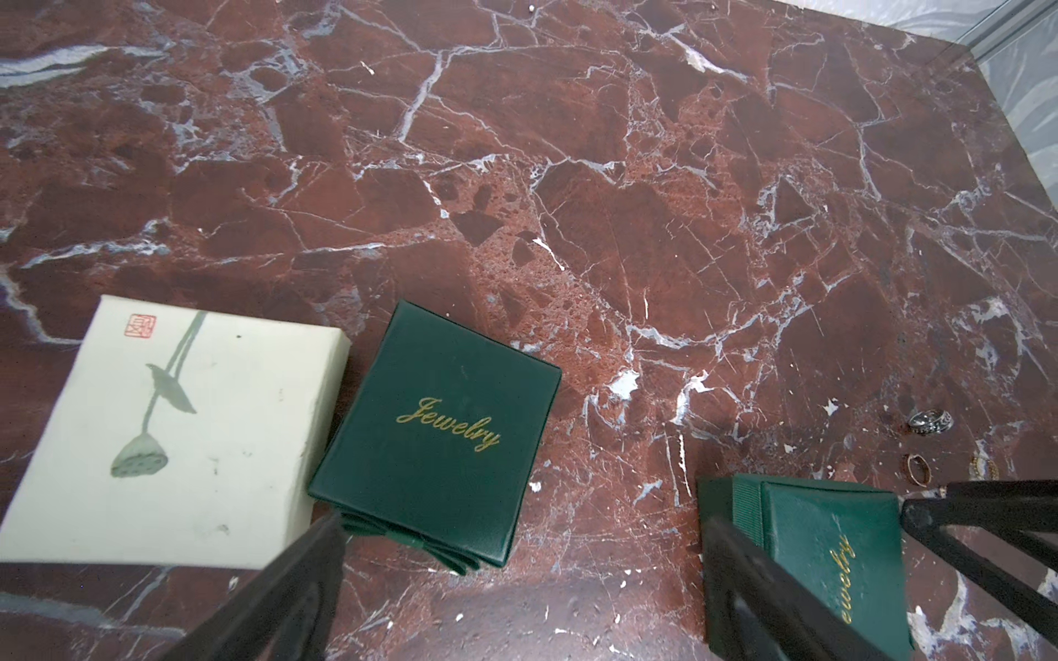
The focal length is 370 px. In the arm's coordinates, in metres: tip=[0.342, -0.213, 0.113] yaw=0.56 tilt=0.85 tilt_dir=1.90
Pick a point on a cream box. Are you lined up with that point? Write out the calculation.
Cream box: pixel (172, 428)
Where the gripper would land if lowered vertically: (486, 513)
Error right in the picture ≈ -0.119 m
Error up in the picture ≈ 0.030 m
Picture right, in the arm's axes = (cos(yaw), sin(yaw)) = (cos(0.56), sin(0.56)) = (0.847, 0.531)
Picture up, in the arm's axes = (-sin(yaw), cos(yaw)) = (-0.531, 0.847)
Move = error right * picture right + error up * picture up = -0.119 * (0.847, 0.531) + 0.030 * (-0.531, 0.847) = (-0.117, -0.038) m
New position = tip + move = (0.342, -0.213) + (-0.117, -0.038) = (0.225, -0.251) m
Distance to move = sqrt((-0.117)^2 + (-0.038)^2) = 0.123 m
Lined up (within 0.02 m)? 0.123 >= 0.02, so no
